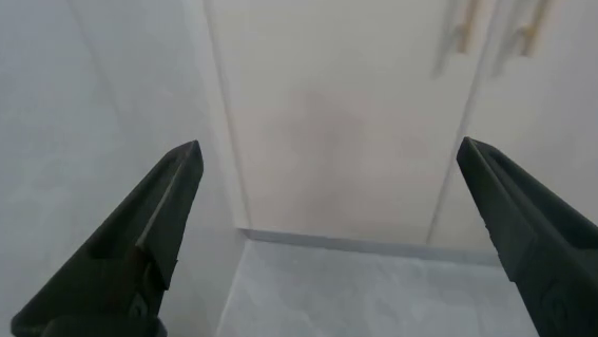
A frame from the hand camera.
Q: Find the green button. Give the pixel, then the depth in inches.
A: not in this picture
Q: Work out how far the spot at pixel (199, 81) is from the camera's viewpoint.
A: 21.7 in
